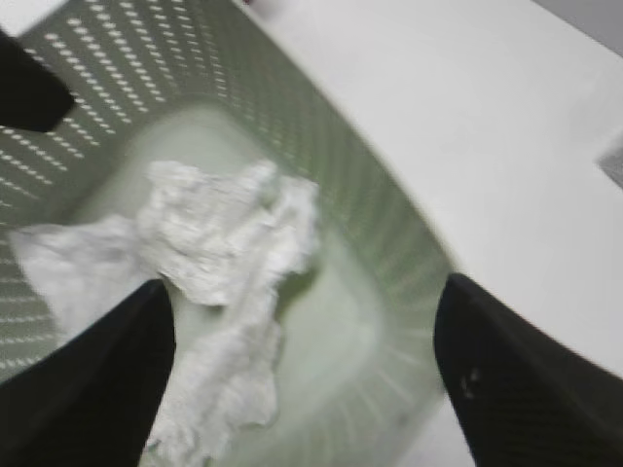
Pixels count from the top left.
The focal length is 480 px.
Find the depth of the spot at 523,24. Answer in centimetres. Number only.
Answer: 36.6
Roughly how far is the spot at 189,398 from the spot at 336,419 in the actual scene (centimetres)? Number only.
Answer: 8.5
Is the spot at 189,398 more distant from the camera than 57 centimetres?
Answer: No
